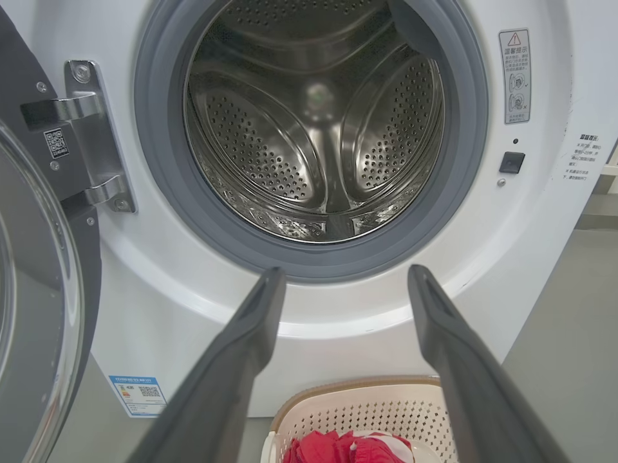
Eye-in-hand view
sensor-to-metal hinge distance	29.0 cm
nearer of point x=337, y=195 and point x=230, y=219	Point x=230, y=219
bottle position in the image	Not found
